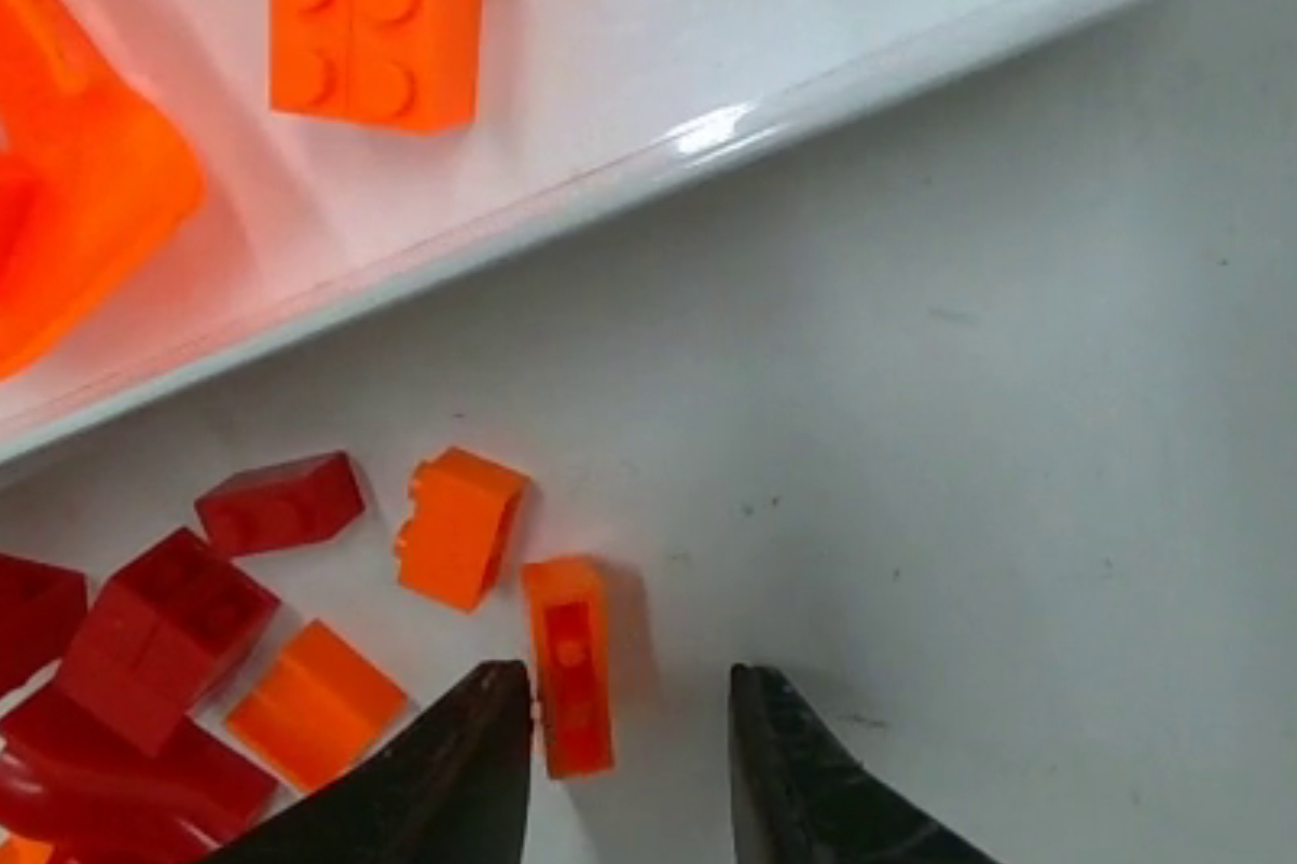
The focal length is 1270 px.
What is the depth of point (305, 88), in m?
0.114
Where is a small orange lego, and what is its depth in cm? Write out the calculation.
Location: (376, 17)
Edges: (274, 25), (477, 39)
Size in pixels = sqrt((477 - 274)^2 + (39 - 25)^2) = 203 px
Physical size ≈ 1.8 cm
Depth = focal length * physical size / size in pixels = 1270 * 1.8 / 203 = 11.3 cm
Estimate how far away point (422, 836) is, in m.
0.096
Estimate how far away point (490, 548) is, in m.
0.142
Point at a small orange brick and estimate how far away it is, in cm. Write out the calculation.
Location: (312, 716)
Edges: (269, 763), (360, 658)
Size in pixels = sqrt((360 - 269)^2 + (763 - 658)^2) = 139 px
Physical size ≈ 1.8 cm
Depth = focal length * physical size / size in pixels = 1270 * 1.8 / 139 = 16.4 cm
